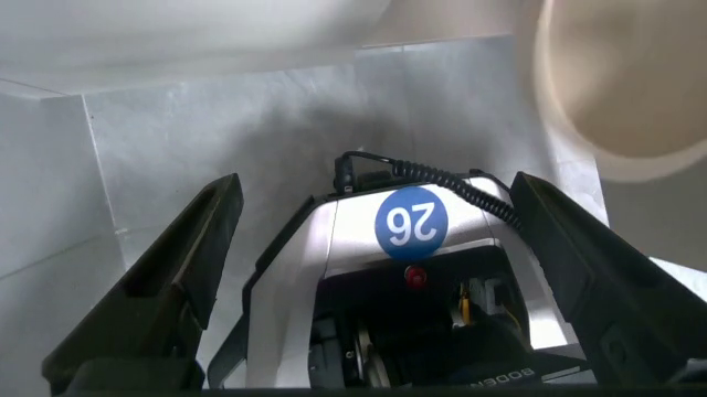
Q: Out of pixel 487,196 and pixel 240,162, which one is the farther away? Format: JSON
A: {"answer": "pixel 240,162"}
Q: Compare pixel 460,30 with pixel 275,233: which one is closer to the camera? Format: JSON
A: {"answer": "pixel 460,30"}
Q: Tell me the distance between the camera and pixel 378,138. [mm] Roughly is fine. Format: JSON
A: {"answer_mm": 650}
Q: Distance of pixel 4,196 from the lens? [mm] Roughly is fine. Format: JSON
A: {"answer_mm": 402}
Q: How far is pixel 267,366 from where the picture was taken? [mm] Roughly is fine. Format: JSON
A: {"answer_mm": 474}
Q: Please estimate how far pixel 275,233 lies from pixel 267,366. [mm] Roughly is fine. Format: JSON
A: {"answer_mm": 242}
